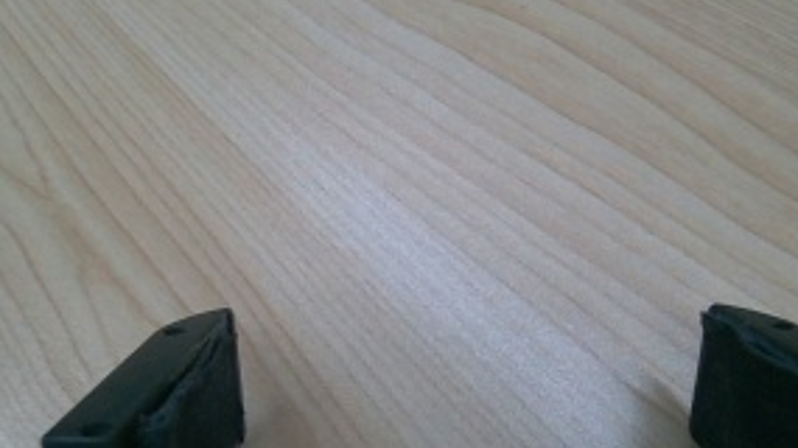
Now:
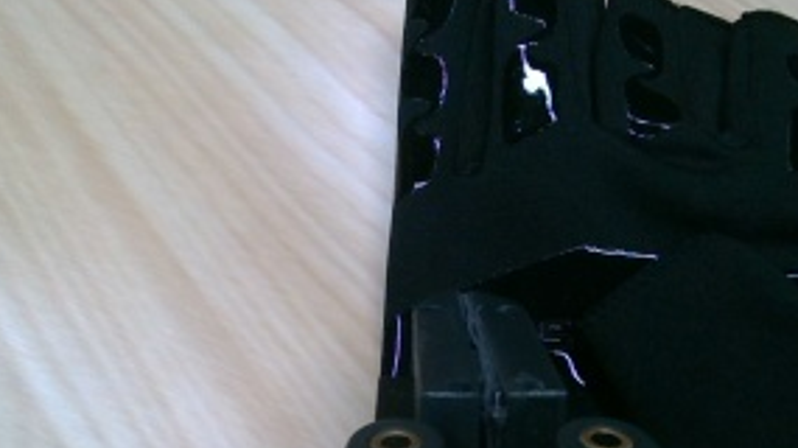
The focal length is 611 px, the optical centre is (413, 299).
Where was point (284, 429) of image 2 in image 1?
[335, 258]
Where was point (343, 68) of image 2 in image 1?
out of view
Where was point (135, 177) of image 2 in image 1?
[183, 74]
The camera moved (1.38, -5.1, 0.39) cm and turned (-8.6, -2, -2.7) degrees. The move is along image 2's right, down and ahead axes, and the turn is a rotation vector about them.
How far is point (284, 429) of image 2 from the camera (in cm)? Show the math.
In image 1: (335, 258)
Lens distortion: small
Corrected for the turn = (335, 258) rotated by (8.6, 2, 2.7) degrees = (359, 161)
Parallax in y = 161 - 429 = -268 px
Pixels from centre = 161 - 299 = -138 px
Depth = (focal length * move down - pixels from centre * move ahead) / parallax = (611 * (-5.1) - (-138) * 0.39) / (-268) = (-3116.1 - (-53.82)) / (-268) = -3062.28 / (-268) = 11.4 cm
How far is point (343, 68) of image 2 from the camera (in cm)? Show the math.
In image 1: out of view, so can't triangulate
Estimated depth: about 14.3 cm
